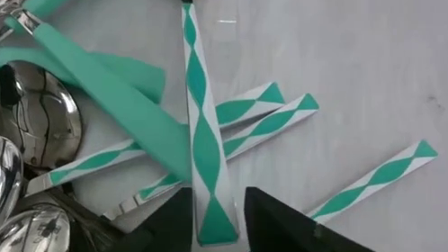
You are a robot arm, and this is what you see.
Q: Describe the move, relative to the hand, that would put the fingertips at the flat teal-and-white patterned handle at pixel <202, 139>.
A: 0.5 cm to the left; 2.0 cm up; 1.0 cm forward
